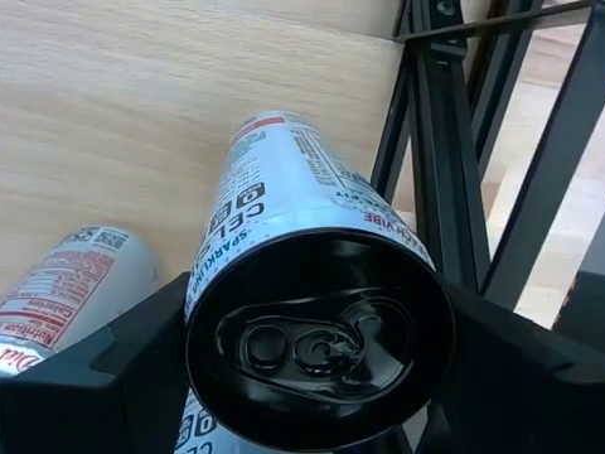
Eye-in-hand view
[request] Point to a Diet Coke can, then give the depth in m.
[reply] <35, 314>, 0.146m
[request] Distance from the slim white can located at <310, 284> to the spot at <469, 421>? In m, please. Leave out the unit.
[reply] 0.041
[request] Estimate how far from the lens the spot at <556, 186> is. In m, please. Leave out the unit.
[reply] 0.106
